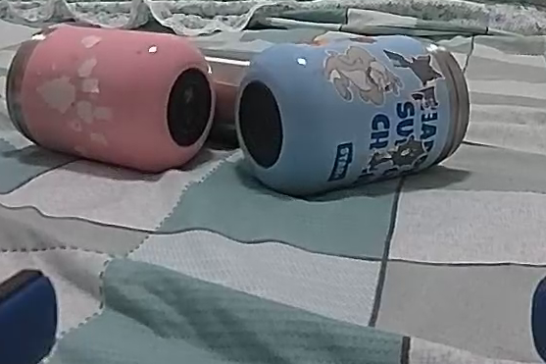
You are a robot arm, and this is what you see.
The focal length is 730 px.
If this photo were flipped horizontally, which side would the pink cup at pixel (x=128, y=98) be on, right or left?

right

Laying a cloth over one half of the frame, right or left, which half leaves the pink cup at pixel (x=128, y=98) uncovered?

right

